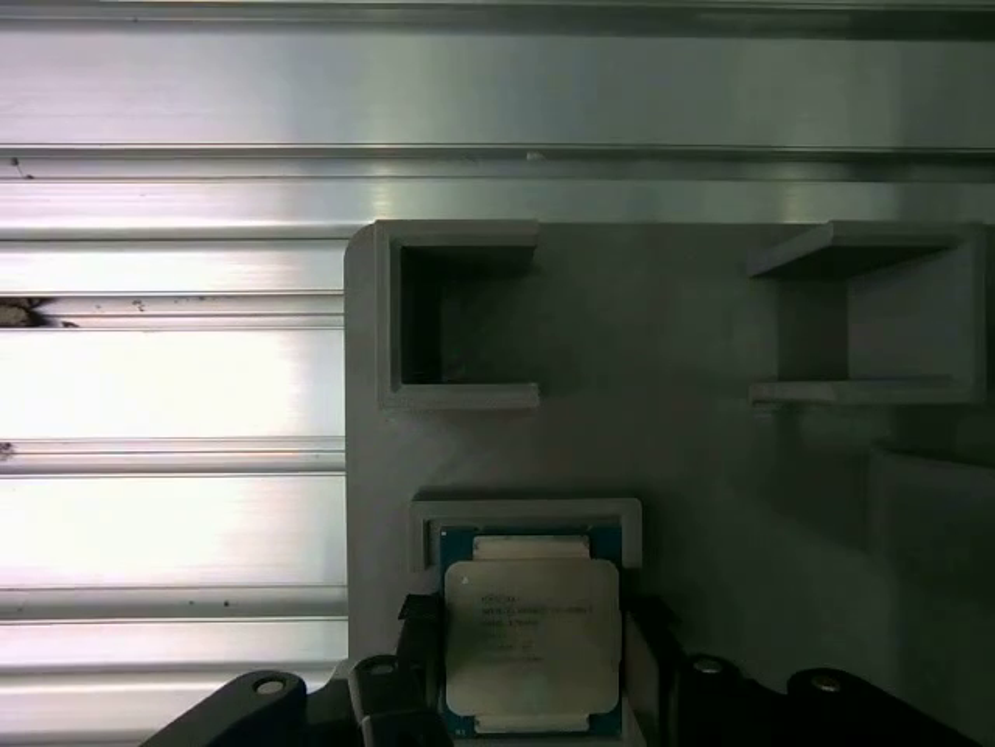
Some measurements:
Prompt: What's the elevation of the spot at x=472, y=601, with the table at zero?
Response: 0.019 m

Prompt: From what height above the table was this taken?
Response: 0.165 m

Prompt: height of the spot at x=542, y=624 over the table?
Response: 0.018 m

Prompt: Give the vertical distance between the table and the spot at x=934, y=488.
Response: 0.020 m

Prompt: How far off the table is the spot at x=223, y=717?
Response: 0.077 m

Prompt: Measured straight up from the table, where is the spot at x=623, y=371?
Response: 0.000 m

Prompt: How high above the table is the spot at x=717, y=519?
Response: 0.000 m

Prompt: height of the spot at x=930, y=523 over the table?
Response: 0.019 m

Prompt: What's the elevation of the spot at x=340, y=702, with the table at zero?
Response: 0.064 m

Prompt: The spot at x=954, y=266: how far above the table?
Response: 0.036 m

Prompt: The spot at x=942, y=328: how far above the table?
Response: 0.033 m

